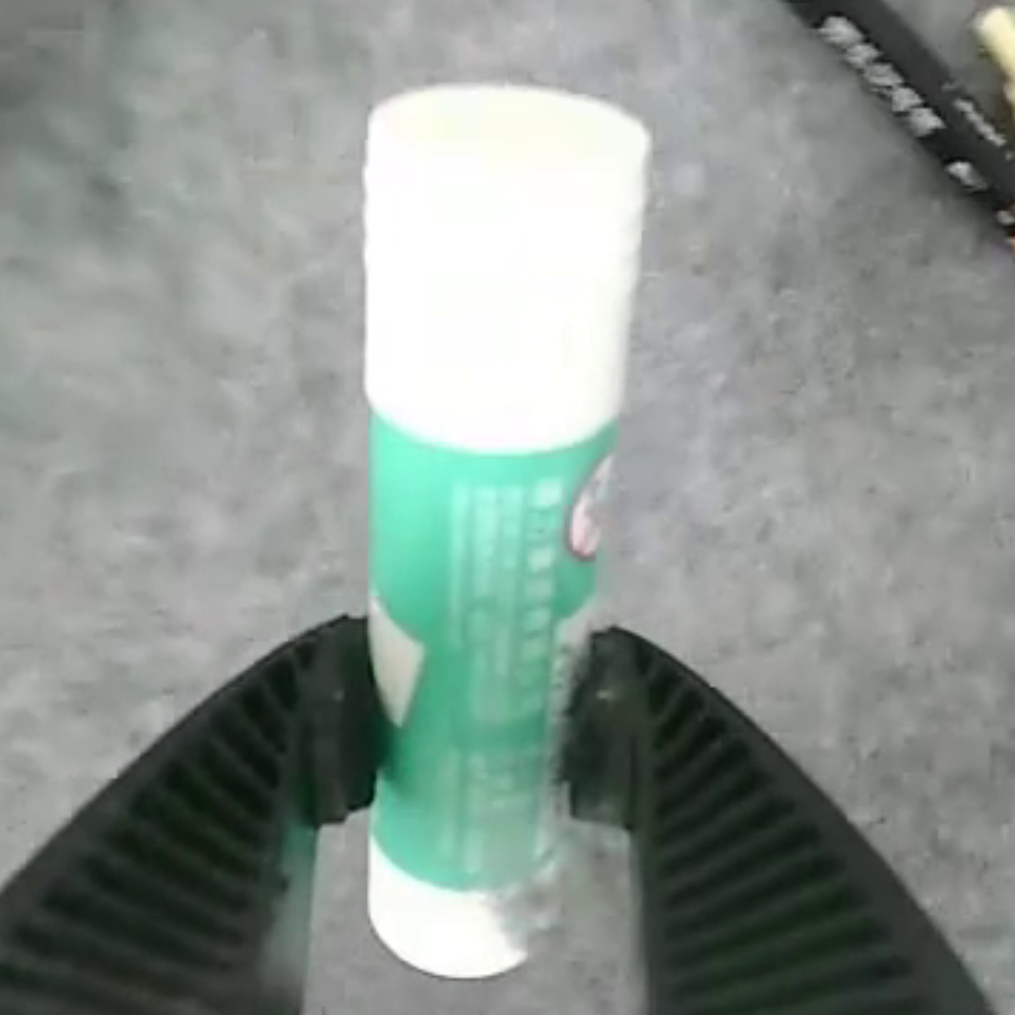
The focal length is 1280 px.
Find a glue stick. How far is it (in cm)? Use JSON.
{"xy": [506, 195], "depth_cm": 9.4}
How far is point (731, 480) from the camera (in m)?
0.233
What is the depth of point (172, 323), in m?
0.220
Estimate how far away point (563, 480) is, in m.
0.109
